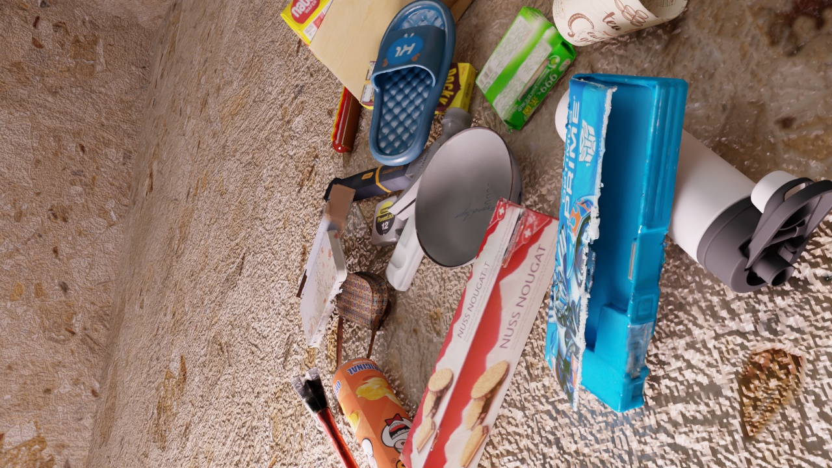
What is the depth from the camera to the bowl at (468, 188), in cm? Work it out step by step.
Opposite edges: (507, 145), (422, 251)
Physical span across the line of sight: about 14.5 cm
Apparent span = sqrt((507 - 422)^2 + (251 - 145)^2) = 136 px
Focal length: about 600 px
Distance = focal length * physical span / apparent span = 600 * 14.5 / 136 = 64.0 cm
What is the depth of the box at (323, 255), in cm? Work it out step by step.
Opposite edges: (354, 190), (305, 339)
Physical span across the line of sight: about 21.8 cm
Apparent span = sqrt((354 - 305)^2 + (339 - 190)^2) = 157 px
Distance = focal length * physical span / apparent span = 600 * 21.8 / 157 = 83.3 cm
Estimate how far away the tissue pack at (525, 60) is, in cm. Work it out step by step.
Opposite edges: (553, 24), (491, 106)
Physical span across the line of sight: about 11.1 cm
Apparent span = sqrt((553 - 491)^2 + (106 - 24)^2) = 103 px
Distance = focal length * physical span / apparent span = 600 * 11.1 / 103 = 64.7 cm
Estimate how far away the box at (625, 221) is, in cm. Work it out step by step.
Opposite edges: (642, 76), (606, 405)
Physical span across the line of sight: about 24.6 cm
Apparent span = sqrt((642 - 606)^2 + (405 - 76)^2) = 331 px
Distance = focal length * physical span / apparent span = 600 * 24.6 / 331 = 44.6 cm
